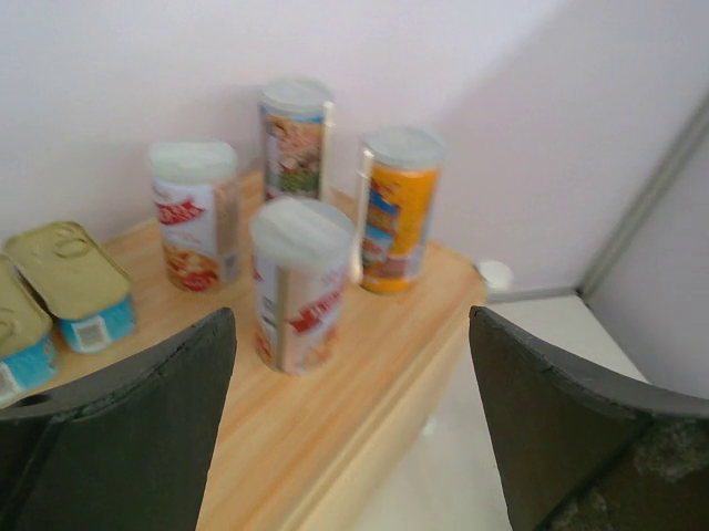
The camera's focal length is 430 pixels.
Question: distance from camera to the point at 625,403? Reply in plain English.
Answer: In camera coordinates, the point at 625,403 has a depth of 2.7 in.

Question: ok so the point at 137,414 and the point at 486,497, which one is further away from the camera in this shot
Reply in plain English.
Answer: Comparing the point at 486,497 and the point at 137,414, the more distant object is the point at 486,497.

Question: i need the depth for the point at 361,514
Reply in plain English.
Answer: Measured from the camera, the point at 361,514 is 21.3 in away.

